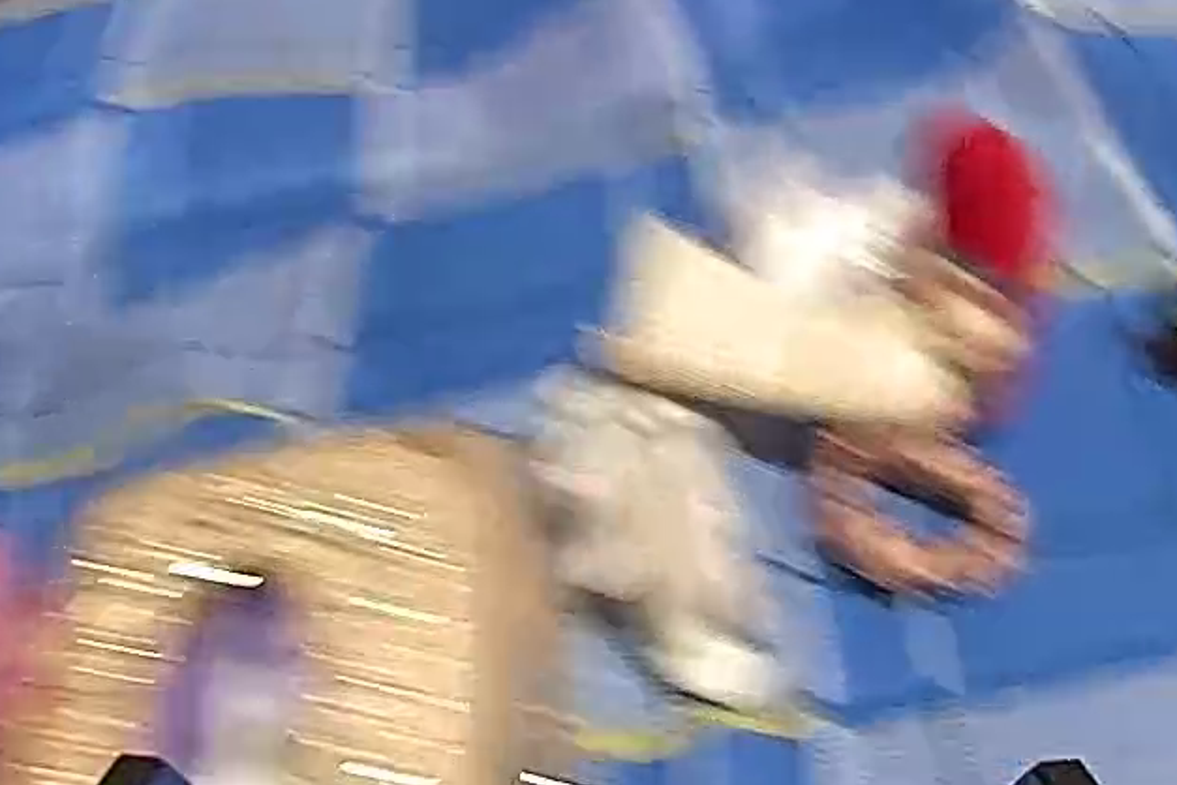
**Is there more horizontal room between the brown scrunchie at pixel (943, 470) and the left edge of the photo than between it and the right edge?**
yes

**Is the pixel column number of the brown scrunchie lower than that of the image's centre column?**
no

